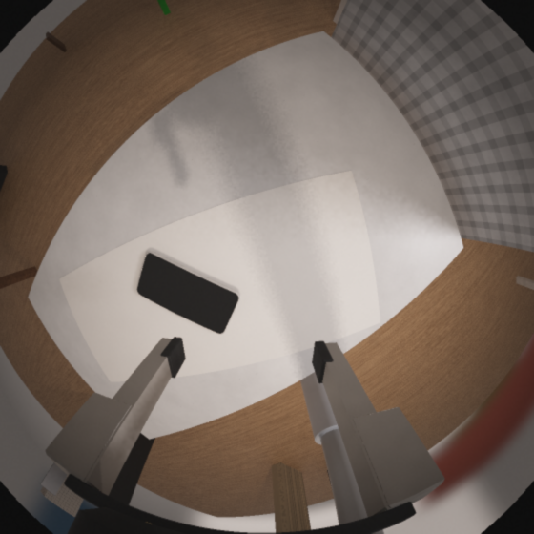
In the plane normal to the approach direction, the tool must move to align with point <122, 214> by 0.209 m left and 0.108 m up.
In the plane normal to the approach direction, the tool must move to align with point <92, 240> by 0.284 m left and 0.071 m up.
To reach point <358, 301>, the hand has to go right.
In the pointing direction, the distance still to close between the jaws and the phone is 0.162 m.
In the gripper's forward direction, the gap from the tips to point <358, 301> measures 0.175 m.
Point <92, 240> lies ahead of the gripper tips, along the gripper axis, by 0.166 m.
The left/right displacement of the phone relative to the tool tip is 0.100 m left.
